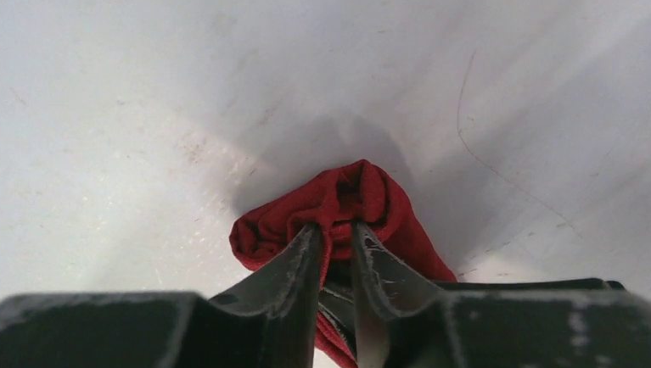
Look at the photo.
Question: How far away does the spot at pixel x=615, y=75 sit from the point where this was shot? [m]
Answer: 0.150 m

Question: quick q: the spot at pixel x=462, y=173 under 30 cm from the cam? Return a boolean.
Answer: true

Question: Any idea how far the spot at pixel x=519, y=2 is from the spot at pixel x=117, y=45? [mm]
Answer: 130 mm

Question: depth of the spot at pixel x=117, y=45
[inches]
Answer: 4.2 in

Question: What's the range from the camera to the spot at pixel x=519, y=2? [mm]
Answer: 122 mm

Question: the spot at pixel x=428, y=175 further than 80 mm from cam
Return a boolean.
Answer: true

